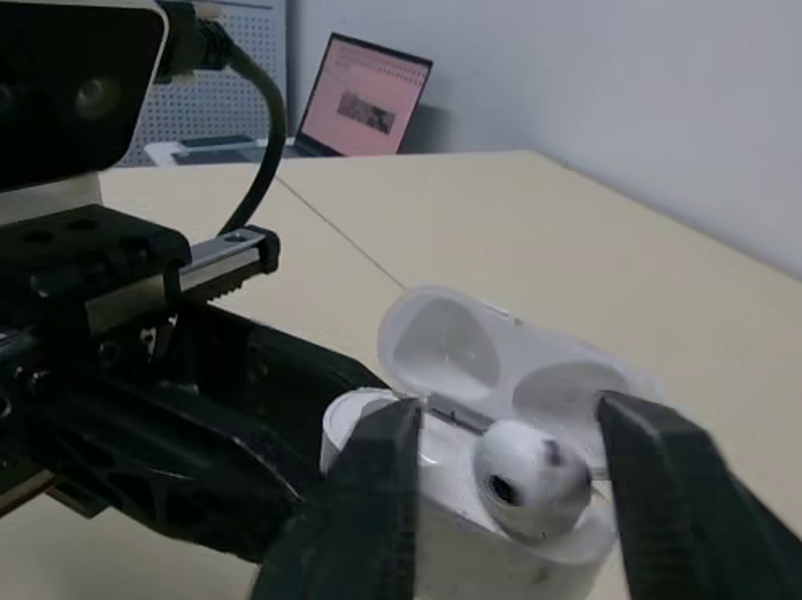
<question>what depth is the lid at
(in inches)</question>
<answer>Around 5 in</answer>
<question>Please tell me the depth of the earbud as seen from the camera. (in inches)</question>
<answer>Around 3 in</answer>
